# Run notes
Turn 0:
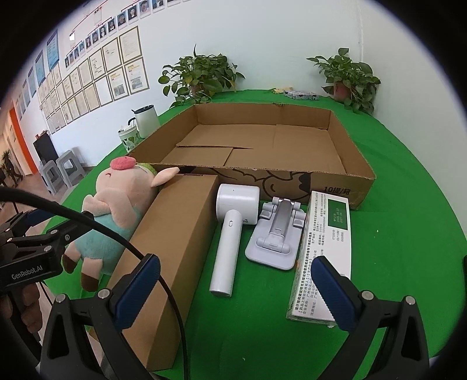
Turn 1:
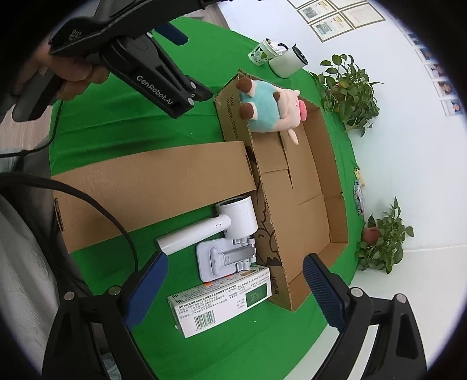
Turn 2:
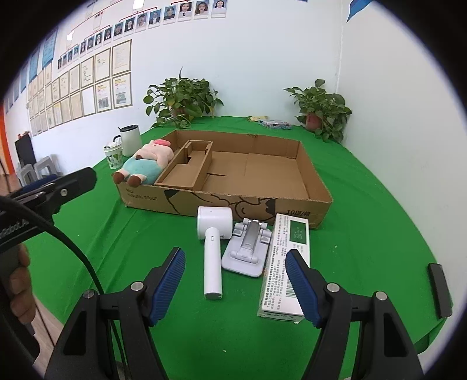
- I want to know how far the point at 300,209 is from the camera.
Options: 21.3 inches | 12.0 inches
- 12.0 inches
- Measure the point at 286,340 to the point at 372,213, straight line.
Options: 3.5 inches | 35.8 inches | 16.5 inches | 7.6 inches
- 16.5 inches
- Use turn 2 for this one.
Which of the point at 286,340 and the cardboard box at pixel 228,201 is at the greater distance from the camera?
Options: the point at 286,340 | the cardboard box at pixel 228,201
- the cardboard box at pixel 228,201
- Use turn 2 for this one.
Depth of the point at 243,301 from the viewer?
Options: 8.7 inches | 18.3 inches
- 8.7 inches
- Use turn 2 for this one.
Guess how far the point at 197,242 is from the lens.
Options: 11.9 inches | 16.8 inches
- 11.9 inches
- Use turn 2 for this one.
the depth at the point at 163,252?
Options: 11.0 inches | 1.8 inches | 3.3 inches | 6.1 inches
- 11.0 inches
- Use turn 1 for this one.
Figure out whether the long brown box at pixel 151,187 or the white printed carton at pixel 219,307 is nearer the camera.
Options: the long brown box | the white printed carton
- the long brown box
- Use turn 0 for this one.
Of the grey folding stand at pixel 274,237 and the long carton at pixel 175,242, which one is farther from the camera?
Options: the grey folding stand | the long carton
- the grey folding stand
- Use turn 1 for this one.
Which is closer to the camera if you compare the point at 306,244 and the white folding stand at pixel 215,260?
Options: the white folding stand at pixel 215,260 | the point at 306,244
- the white folding stand at pixel 215,260
